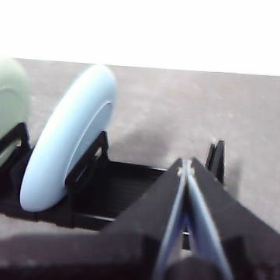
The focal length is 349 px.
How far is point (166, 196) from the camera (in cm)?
9.7
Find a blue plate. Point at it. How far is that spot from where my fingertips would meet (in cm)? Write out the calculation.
Where the fingertips would meet: at (186, 166), depth ≈ 13.4 cm
Blue plate: at (68, 139), depth ≈ 36.1 cm
Ahead = object depth − fingertip depth = 36.1 − 13.4 = 22.7 cm
Right of the fingertips ≈ -12.2 cm
Down from the fingertips ≈ 1.6 cm
Total distance = √(ahead² + right² + down²) = √(22.7² + (-12.2)² + 1.6²) = 25.8 cm
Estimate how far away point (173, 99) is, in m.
0.725
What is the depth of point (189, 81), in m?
0.796
